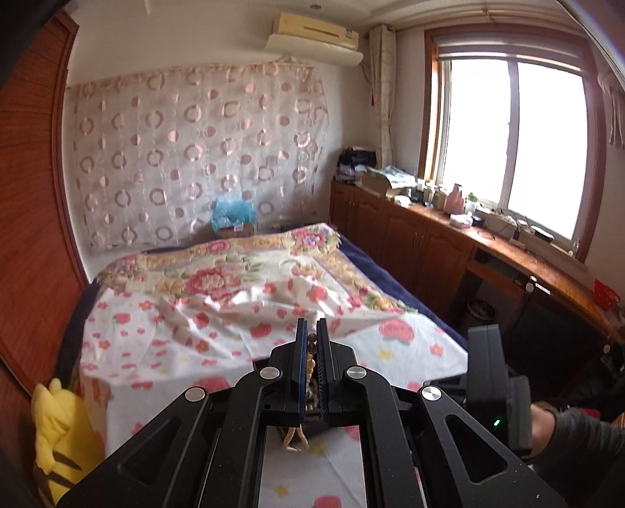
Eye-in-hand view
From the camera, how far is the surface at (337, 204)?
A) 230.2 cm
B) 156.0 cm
A
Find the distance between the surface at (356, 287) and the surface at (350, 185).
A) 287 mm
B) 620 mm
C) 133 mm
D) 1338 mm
D
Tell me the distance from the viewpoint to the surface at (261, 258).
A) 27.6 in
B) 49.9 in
B
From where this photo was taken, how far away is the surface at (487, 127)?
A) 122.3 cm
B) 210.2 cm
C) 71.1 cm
A
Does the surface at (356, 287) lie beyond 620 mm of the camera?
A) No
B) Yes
B
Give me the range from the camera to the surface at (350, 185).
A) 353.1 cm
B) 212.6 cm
B
